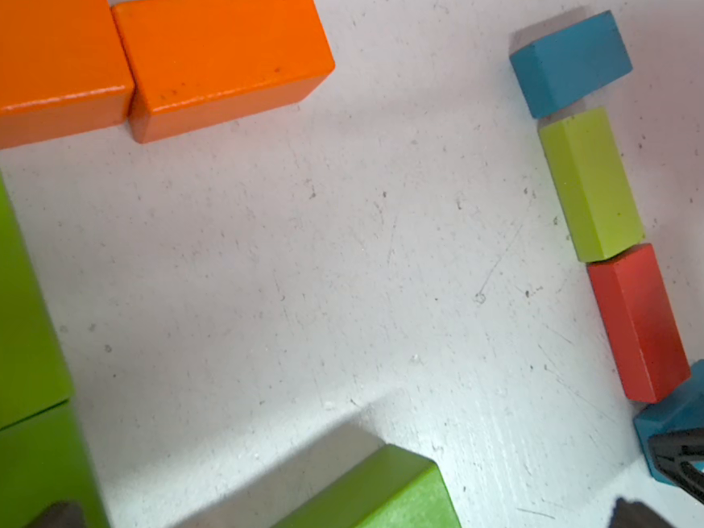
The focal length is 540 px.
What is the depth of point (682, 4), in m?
0.303
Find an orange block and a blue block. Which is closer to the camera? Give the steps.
Orange block: pixel (2, 60), depth: about 12.4 cm
Blue block: pixel (577, 60), depth: about 23.4 cm
Comparison: 12.4 < 23.4
Closer to the camera: orange block
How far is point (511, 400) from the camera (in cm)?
21.2
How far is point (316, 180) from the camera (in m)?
0.186
